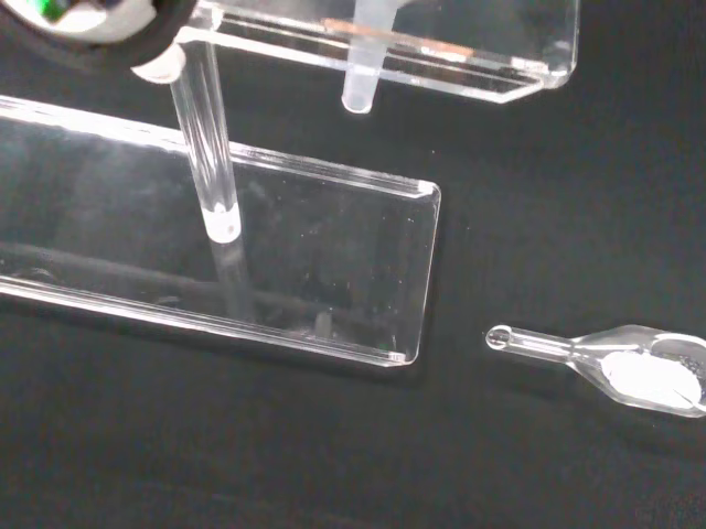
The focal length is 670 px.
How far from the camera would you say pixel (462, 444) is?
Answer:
291 millimetres.
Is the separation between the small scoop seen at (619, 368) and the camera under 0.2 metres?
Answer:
No.
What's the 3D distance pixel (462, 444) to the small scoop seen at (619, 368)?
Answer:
79 millimetres.
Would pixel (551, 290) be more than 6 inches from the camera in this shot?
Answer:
Yes.
